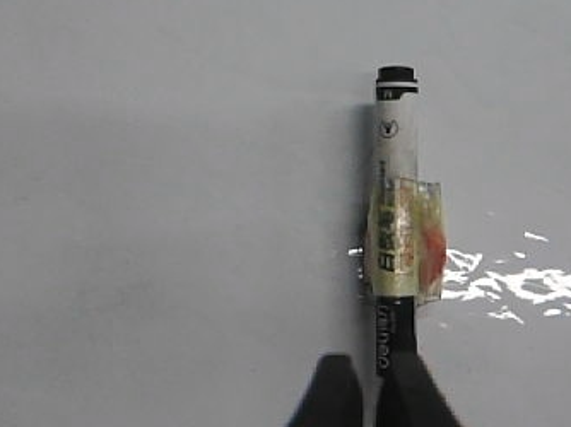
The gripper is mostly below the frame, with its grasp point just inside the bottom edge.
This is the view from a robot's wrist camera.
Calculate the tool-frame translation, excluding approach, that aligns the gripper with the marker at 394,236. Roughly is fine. 0.01 m right, 0.05 m down.
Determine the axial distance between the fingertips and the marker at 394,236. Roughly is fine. Roughly 0.16 m.
